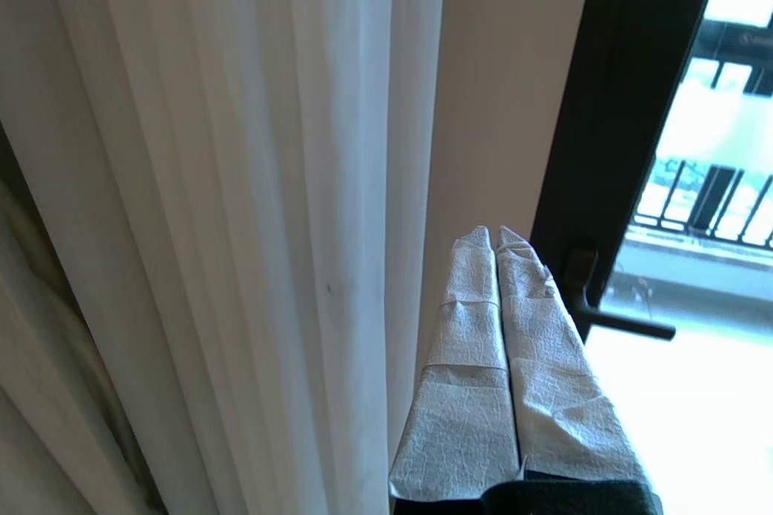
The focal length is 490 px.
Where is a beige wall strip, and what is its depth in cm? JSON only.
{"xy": [487, 112], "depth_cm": 41.7}
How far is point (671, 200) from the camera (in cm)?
212.8
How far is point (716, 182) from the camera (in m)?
2.029
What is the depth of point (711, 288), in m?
2.195
